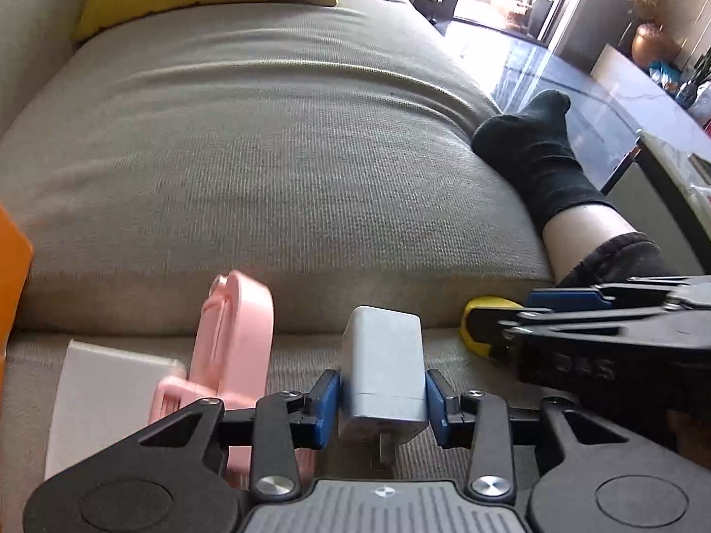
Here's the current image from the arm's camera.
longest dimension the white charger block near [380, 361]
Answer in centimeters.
Approximately 4.9 cm.
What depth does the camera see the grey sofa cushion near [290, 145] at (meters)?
Maybe 0.237 m.
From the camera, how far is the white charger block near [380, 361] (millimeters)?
Close to 135 mm.
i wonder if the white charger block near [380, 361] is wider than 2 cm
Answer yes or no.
yes
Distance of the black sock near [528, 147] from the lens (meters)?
Maybe 0.301 m.
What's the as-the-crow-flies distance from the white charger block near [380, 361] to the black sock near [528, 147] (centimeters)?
Estimated: 26.9 cm.
